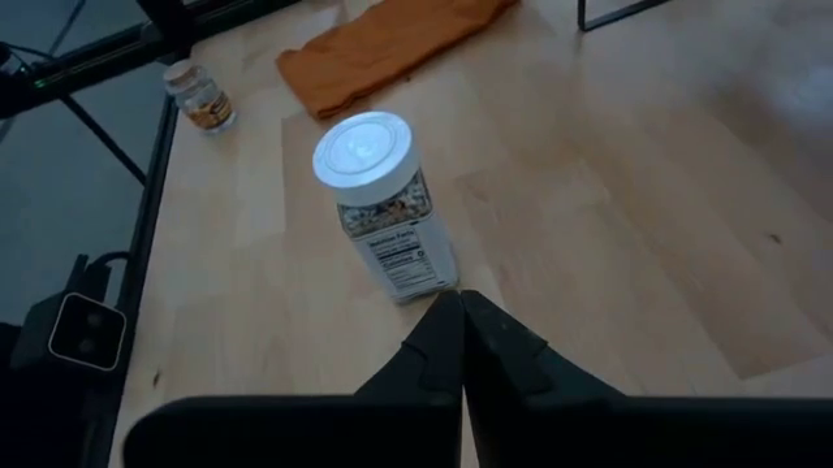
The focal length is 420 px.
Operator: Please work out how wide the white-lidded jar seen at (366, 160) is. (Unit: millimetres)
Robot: 42
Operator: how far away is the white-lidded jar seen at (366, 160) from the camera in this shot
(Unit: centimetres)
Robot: 17.6
